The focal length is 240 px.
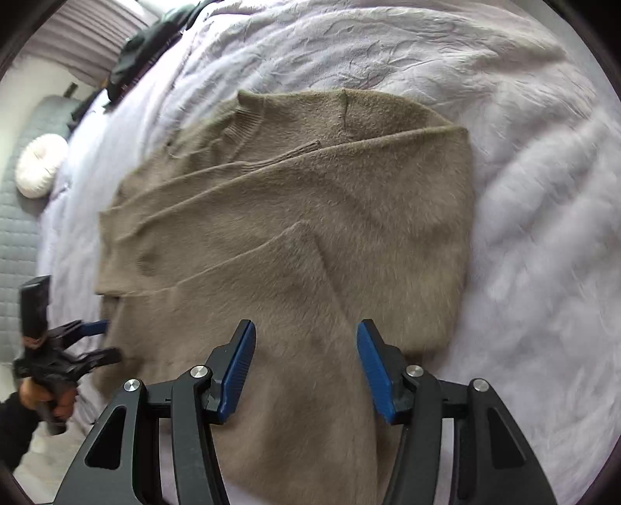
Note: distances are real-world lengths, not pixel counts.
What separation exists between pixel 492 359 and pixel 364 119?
19.3 centimetres

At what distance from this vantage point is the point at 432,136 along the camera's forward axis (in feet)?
0.45

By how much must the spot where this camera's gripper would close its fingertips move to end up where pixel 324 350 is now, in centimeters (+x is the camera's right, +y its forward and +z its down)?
(1.1, 2.2, 2.1)

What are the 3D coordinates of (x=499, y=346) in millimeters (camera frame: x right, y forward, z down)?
(125, 111, 54)

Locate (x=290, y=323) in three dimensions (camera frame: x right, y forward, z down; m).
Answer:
(-0.011, 0.159, 0.040)

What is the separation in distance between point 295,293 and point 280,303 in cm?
1.3

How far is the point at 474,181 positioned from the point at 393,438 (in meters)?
0.19

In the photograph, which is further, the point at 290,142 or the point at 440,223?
the point at 290,142

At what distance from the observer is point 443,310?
0.13 m

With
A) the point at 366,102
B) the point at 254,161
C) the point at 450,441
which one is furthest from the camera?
the point at 254,161

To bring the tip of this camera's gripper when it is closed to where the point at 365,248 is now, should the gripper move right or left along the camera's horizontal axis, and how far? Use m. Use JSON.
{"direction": "right", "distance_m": 0.037}

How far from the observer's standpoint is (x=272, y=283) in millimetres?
166

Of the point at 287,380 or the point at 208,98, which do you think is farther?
the point at 208,98

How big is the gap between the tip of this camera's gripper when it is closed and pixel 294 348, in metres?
0.04

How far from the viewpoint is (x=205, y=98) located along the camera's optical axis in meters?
0.22

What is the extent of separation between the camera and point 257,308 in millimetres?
168

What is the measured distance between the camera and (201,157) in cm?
20.6

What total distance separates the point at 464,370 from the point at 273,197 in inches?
7.20

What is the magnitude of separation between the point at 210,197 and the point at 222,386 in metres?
0.17

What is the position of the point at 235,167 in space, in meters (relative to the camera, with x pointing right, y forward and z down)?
(-0.062, 0.191, -0.084)

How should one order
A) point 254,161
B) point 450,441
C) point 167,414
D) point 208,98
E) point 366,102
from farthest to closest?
point 208,98 → point 254,161 → point 366,102 → point 450,441 → point 167,414

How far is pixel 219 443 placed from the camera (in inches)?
6.09

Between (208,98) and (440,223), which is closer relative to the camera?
(440,223)

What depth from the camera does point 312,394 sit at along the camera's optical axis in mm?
148

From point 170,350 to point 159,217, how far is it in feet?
0.45

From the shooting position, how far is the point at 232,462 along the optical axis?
0.14 metres

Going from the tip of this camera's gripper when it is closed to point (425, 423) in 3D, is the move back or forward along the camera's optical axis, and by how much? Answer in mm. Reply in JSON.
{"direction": "back", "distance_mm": 78}
